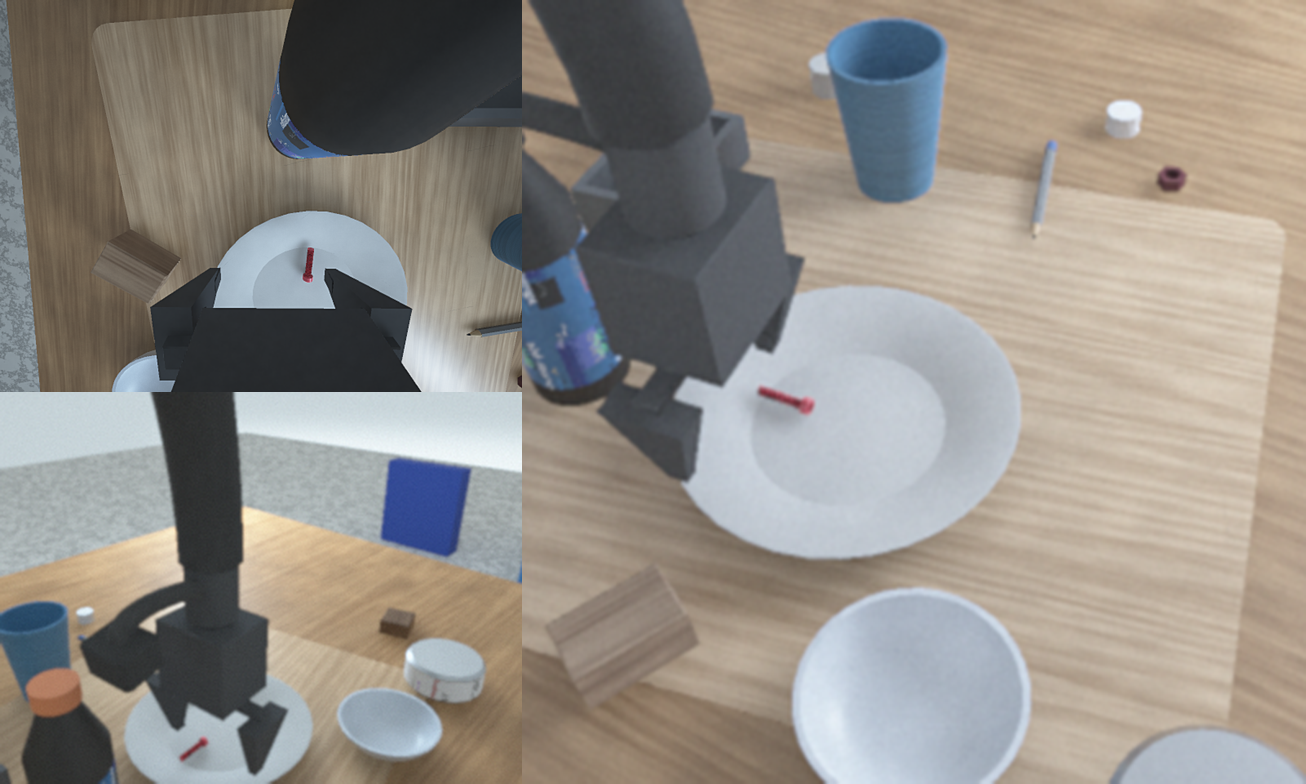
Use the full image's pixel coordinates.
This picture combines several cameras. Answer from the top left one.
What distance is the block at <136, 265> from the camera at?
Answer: That's 5.9 in.
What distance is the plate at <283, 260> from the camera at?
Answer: That's 7.1 in.
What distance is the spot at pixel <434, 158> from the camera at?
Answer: That's 6.6 in.
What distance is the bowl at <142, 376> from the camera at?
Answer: That's 7.8 in.
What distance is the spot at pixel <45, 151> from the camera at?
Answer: That's 6.5 in.
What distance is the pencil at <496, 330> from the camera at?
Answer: That's 7.7 in.
